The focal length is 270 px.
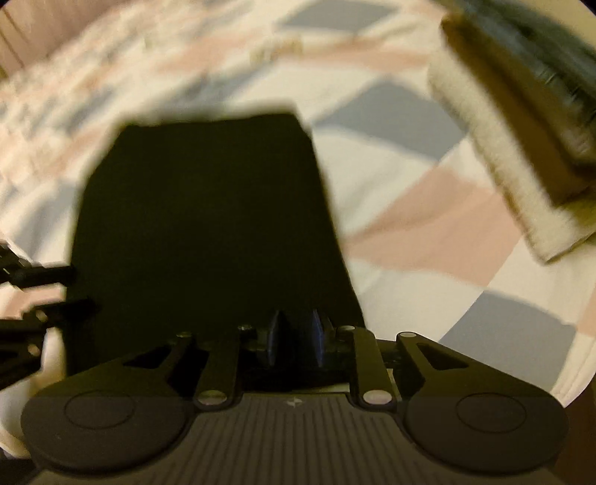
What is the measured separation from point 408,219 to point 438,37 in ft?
1.280

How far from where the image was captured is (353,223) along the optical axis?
22.9cm

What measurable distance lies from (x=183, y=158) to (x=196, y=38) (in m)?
0.408

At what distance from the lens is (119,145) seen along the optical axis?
23.0 cm

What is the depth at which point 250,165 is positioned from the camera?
19.7 centimetres

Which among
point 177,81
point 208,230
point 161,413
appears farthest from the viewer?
point 177,81

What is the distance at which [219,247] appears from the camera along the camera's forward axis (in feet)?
0.575

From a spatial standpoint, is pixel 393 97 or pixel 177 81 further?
pixel 177 81

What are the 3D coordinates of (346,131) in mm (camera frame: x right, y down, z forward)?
(51, -119, 257)

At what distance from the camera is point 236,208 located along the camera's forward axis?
0.605 ft

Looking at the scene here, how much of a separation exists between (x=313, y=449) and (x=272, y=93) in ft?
1.126

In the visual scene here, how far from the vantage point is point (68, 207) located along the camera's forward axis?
262 mm

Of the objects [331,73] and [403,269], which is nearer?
[403,269]

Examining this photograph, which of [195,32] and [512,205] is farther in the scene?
[195,32]

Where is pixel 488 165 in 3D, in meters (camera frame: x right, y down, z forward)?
(0.205, -0.091, 0.232)

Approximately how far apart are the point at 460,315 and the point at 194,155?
23.7 cm

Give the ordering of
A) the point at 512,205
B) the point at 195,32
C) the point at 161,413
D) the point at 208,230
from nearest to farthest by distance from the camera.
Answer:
the point at 161,413
the point at 208,230
the point at 512,205
the point at 195,32

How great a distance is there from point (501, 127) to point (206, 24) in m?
0.586

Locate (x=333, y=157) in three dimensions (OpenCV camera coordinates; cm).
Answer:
(3.5, -8.6, 24.7)

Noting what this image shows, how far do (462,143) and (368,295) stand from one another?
0.204 m

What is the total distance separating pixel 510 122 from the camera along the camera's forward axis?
0.614ft

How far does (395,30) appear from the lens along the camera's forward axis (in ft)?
1.092

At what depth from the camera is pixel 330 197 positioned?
0.236m
